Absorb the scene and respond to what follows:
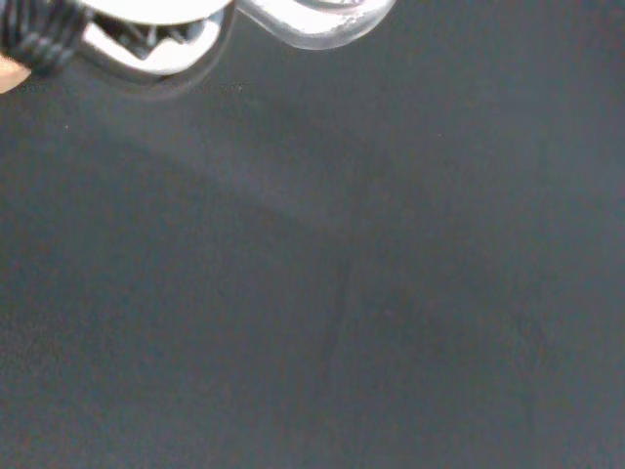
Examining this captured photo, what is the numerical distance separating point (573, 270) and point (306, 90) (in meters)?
0.334

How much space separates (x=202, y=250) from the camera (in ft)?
1.100

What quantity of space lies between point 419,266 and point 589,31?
15.93 inches

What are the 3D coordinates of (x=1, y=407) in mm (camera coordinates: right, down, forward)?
(-138, 76, 264)

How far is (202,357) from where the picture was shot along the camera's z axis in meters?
0.326

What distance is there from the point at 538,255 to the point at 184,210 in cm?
34.7

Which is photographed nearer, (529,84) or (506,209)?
(506,209)

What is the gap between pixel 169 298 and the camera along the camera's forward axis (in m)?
0.319

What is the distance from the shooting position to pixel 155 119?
33.0 centimetres

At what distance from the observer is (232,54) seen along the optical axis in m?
0.368

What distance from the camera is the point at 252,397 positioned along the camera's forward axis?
13.43 inches

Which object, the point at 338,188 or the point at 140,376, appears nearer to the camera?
the point at 140,376

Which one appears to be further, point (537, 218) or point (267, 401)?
point (537, 218)

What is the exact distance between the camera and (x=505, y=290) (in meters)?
0.503

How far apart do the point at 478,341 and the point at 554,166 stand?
0.695ft

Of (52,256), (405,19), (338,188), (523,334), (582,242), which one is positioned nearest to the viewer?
(52,256)

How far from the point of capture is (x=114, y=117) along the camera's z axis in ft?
1.035

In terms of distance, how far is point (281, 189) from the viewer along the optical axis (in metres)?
0.376

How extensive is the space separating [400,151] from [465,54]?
0.436 feet

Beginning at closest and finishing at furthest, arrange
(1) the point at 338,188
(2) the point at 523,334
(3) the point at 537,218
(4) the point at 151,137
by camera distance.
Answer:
1. (4) the point at 151,137
2. (1) the point at 338,188
3. (2) the point at 523,334
4. (3) the point at 537,218

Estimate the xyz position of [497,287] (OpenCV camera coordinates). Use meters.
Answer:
(0.151, 0.043, 0.497)

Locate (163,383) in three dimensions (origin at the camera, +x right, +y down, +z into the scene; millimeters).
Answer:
(-79, 77, 311)

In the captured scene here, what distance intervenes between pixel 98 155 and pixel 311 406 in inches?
7.51
